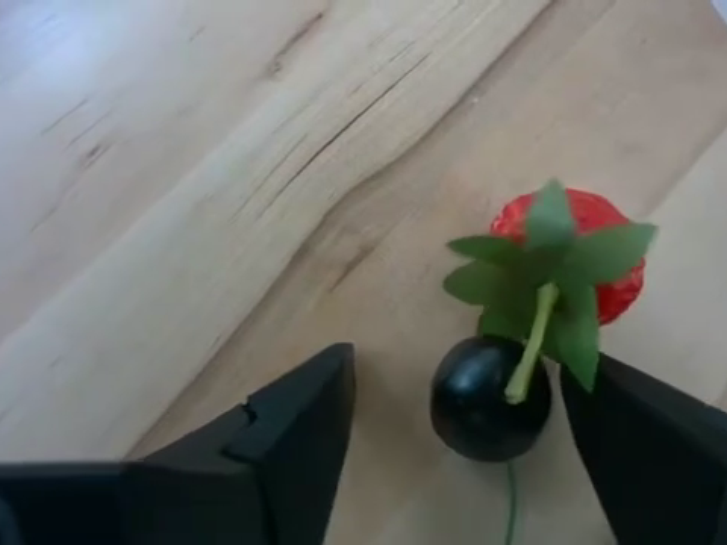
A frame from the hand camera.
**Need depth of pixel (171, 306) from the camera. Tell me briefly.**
The z-distance from the camera to pixel (171, 306) is 4.6 inches.

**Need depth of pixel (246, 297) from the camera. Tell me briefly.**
The z-distance from the camera to pixel (246, 297) is 4.6 inches.

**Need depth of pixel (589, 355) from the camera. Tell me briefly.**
The z-distance from the camera to pixel (589, 355) is 3.3 inches.

